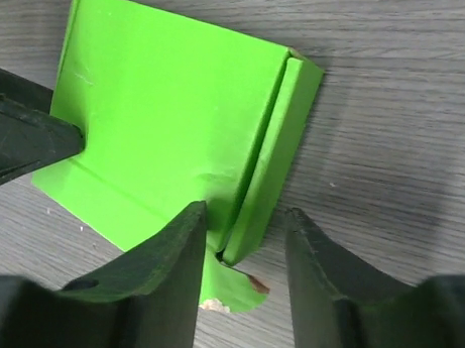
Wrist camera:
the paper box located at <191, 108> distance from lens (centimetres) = 15
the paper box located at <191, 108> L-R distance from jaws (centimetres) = 2 left
